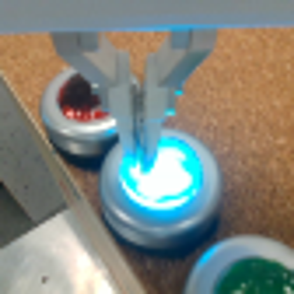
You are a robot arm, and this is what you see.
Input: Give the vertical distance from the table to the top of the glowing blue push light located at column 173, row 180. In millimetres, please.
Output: 46mm
